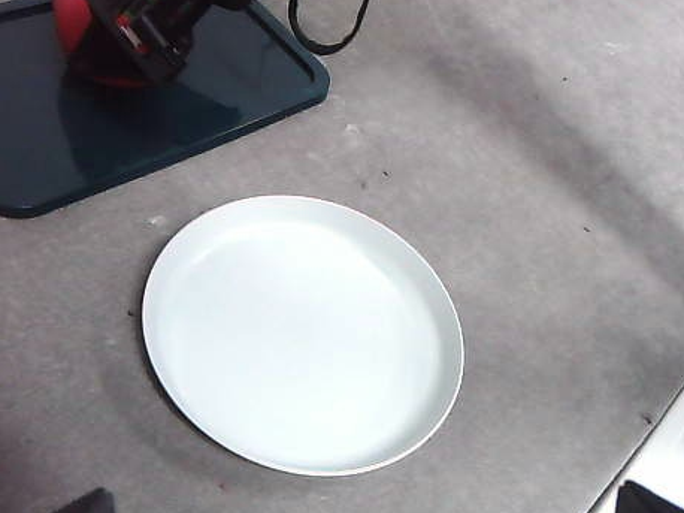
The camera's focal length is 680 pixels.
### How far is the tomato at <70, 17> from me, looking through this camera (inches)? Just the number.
16.3

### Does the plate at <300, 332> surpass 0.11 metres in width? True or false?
True

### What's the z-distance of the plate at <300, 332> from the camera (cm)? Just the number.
40.3

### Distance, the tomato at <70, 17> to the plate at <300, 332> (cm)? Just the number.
23.7

